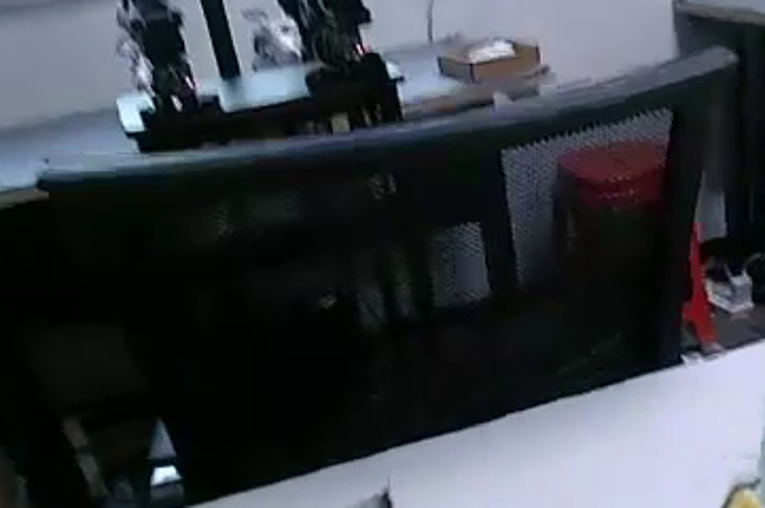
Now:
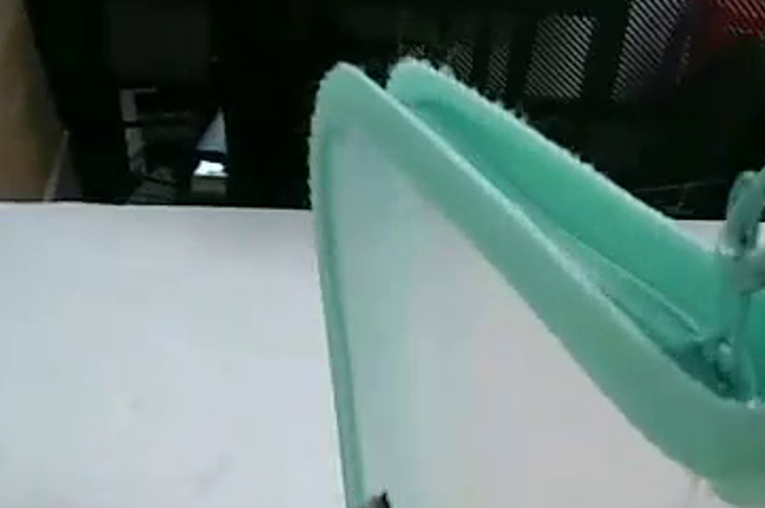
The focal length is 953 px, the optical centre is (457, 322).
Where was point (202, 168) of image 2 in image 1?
[157, 475]
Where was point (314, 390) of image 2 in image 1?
out of view
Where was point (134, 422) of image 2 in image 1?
out of view
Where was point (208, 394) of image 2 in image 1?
out of view
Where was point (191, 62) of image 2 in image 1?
[126, 374]
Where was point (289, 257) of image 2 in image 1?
out of view
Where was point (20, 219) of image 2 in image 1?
out of view
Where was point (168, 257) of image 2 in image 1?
out of view
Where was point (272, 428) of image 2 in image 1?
out of view
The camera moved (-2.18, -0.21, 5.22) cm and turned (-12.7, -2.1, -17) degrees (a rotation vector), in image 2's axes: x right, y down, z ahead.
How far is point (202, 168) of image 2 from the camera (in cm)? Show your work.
In image 1: (157, 475)
Lens distortion: small
Corrected for the turn = (157, 475) rotated by (12.7, 2.1, 17) degrees = (195, 177)
Parallax in y = 177 - 168 = 9 px, too small to triangulate
Estimated depth ≈ 81.3 cm
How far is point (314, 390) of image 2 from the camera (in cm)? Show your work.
In image 1: out of view, so can't triangulate
Estimated depth ≈ 42.6 cm
